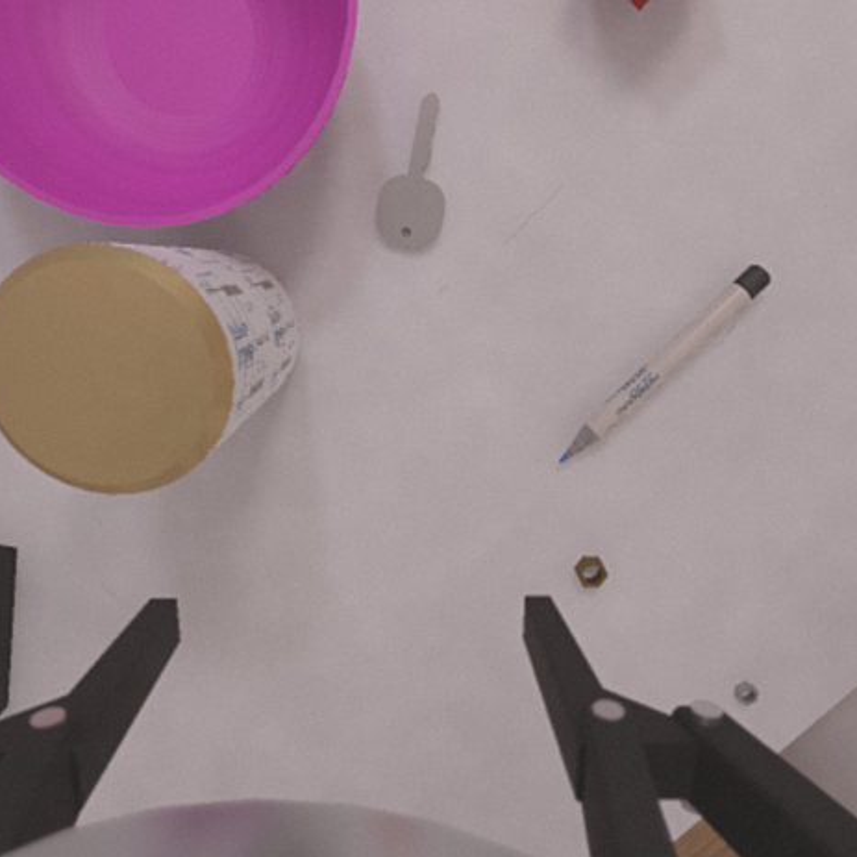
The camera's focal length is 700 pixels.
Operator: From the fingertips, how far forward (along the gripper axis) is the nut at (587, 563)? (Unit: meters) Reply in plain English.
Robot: The forward distance from the fingertips along the gripper's pointing direction to the nut at (587, 563) is 0.158 meters.
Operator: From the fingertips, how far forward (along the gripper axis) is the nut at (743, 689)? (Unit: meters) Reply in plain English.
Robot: The forward distance from the fingertips along the gripper's pointing direction to the nut at (743, 689) is 0.159 meters.
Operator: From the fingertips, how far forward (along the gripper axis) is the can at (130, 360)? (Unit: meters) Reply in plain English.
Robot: The forward distance from the fingertips along the gripper's pointing direction to the can at (130, 360) is 0.045 meters.
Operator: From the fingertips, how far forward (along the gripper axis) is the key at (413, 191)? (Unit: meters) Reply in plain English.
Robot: The forward distance from the fingertips along the gripper's pointing direction to the key at (413, 191) is 0.163 meters.
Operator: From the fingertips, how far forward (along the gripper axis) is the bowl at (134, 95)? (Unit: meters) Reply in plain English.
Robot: The forward distance from the fingertips along the gripper's pointing direction to the bowl at (134, 95) is 0.164 meters.
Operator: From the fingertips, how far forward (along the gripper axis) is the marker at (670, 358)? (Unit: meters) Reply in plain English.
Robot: The forward distance from the fingertips along the gripper's pointing direction to the marker at (670, 358) is 0.154 meters.
